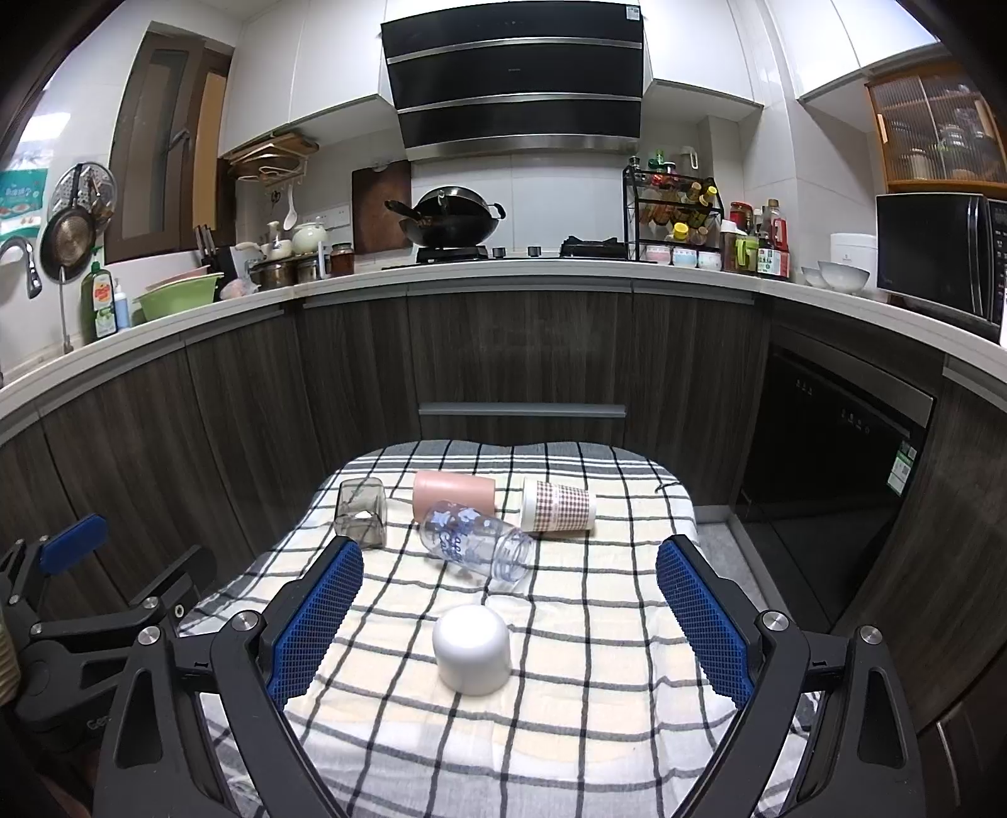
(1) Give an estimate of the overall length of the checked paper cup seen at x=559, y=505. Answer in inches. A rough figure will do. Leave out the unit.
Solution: 4
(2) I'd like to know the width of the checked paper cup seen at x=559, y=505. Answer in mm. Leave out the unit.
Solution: 63
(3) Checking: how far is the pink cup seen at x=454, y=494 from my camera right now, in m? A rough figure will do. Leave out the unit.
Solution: 0.50
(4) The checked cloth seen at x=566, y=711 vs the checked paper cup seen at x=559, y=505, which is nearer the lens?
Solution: checked cloth
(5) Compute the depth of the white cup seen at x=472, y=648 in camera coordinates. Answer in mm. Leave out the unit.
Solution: 270
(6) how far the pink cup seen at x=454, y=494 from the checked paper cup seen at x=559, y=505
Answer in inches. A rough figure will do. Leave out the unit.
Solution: 5
